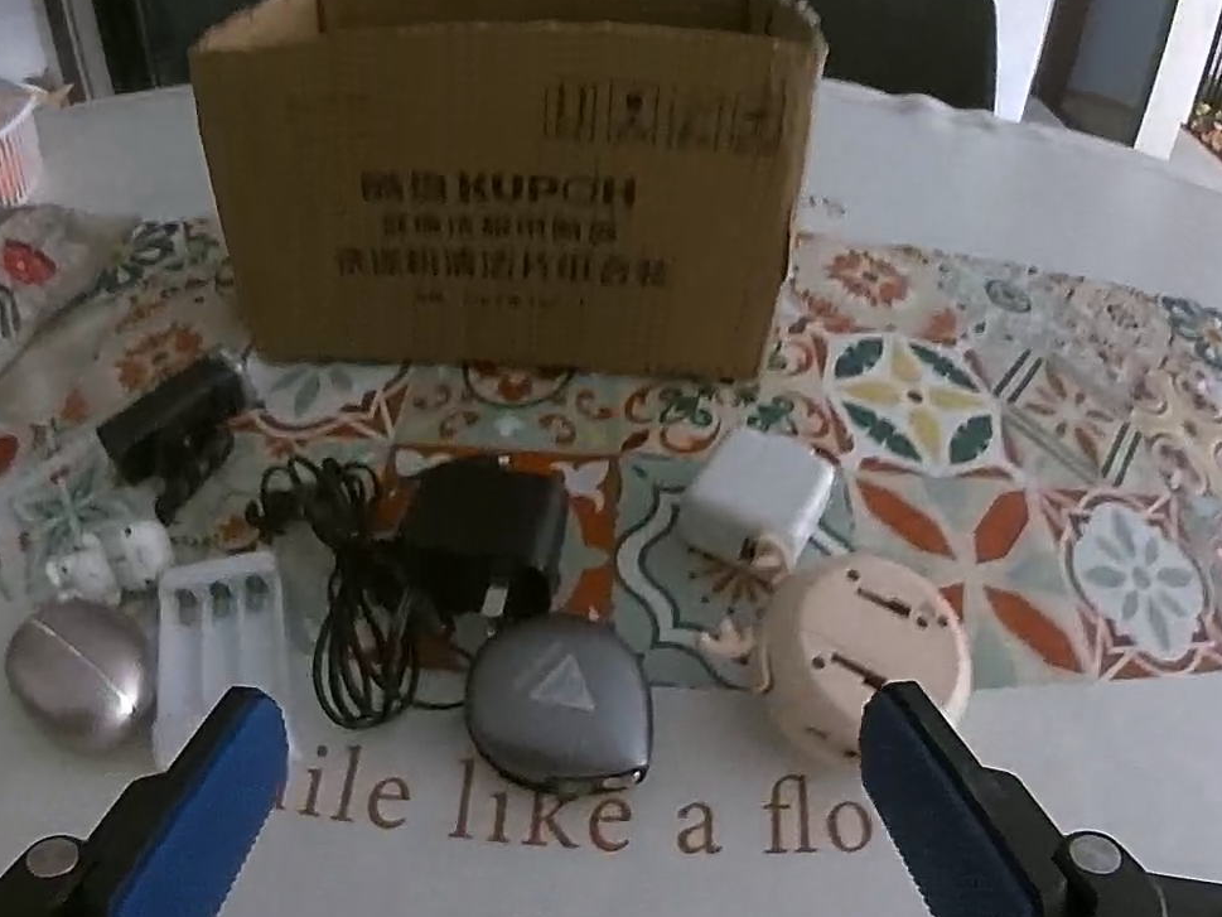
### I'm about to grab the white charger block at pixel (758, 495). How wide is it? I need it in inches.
1.7 in

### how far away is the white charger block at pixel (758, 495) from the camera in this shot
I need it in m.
0.257 m

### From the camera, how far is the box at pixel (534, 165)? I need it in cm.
25.7 cm

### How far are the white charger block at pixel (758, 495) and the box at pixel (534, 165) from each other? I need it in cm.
13.8 cm

